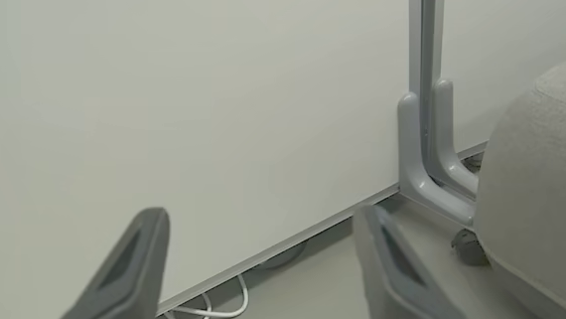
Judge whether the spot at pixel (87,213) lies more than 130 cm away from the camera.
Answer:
No.
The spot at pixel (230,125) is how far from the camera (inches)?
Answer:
Somewhere near 25.8 in.
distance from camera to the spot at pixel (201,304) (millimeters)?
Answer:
Maybe 787 mm.
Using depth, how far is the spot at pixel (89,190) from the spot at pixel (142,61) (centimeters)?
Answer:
roughly 16.9 cm
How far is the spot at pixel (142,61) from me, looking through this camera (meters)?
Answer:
It's about 0.565 m away.
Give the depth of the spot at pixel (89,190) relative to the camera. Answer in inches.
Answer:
23.1 in, roughly.
